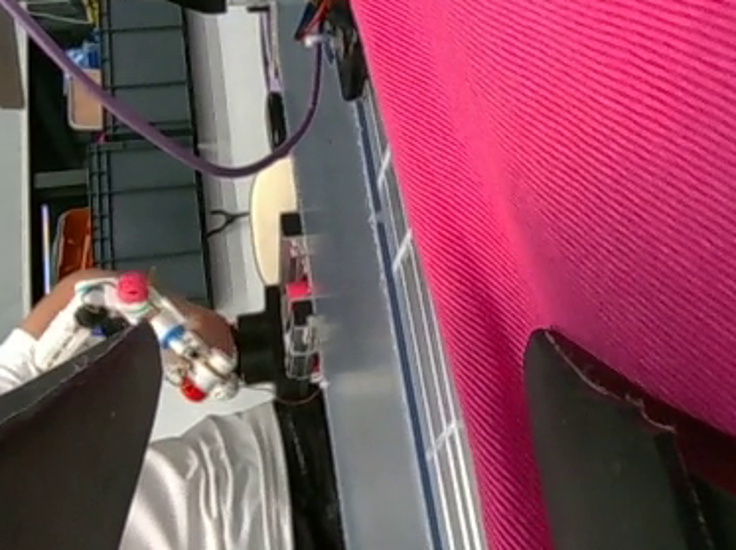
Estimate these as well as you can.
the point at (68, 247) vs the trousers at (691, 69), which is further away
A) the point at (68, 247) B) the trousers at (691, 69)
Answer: A
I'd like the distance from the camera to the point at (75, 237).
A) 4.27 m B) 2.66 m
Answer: B
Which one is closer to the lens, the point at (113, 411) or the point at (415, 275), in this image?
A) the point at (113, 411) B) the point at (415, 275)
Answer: A
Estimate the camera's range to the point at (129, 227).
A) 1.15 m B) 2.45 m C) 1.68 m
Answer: B
